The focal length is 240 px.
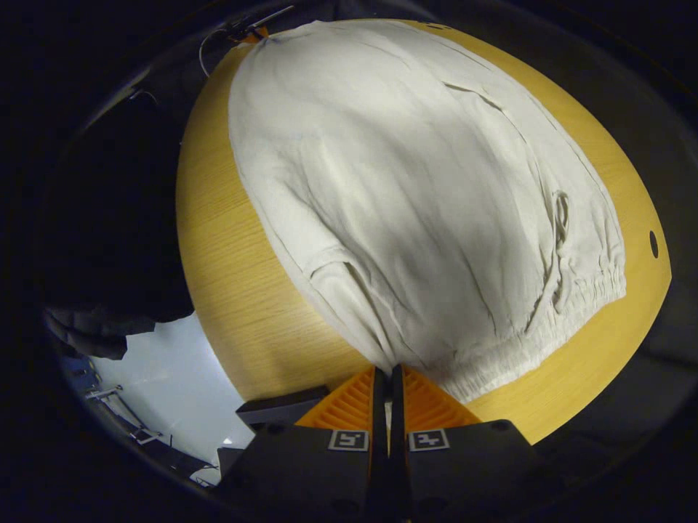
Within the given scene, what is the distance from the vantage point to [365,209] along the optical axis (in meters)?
0.149

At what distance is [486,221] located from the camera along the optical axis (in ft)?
0.477

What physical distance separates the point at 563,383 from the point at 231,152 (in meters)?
0.377

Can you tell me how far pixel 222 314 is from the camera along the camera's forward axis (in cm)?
14.5

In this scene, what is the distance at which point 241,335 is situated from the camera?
0.142 metres

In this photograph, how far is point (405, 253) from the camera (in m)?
0.144

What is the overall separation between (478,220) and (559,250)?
0.086m

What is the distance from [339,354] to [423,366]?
5.6 centimetres

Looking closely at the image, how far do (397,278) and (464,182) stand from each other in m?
0.099

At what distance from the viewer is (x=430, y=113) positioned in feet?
0.545

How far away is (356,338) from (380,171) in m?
0.128

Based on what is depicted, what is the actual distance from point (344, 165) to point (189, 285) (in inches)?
6.02

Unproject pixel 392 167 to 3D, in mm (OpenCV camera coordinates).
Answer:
(29, -77, 154)

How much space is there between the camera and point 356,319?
136 mm

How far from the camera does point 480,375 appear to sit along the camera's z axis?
0.420ft

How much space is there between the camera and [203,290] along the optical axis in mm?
147

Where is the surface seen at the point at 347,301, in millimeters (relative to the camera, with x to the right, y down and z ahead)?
(-1, 27, 137)

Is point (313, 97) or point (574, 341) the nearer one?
point (574, 341)

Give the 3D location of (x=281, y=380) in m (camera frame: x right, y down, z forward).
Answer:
(-0.050, 0.091, 0.137)
